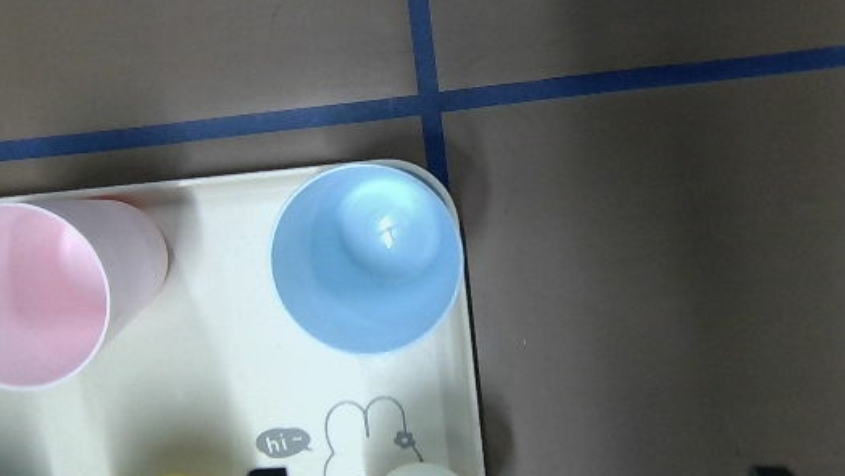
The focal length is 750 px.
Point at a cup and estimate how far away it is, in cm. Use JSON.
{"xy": [49, 278], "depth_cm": 35.7}
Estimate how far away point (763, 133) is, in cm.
36.8
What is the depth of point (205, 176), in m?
0.37
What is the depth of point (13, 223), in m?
0.32
